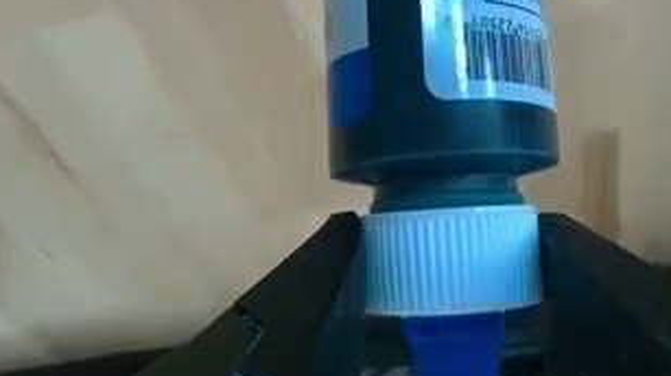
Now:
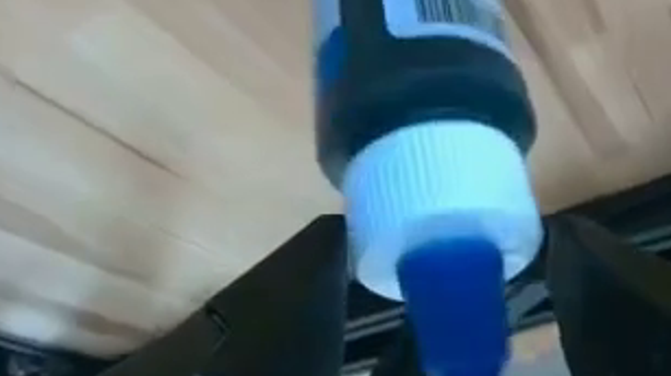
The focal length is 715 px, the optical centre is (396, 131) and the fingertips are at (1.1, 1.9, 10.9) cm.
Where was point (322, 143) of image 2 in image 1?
[338, 159]
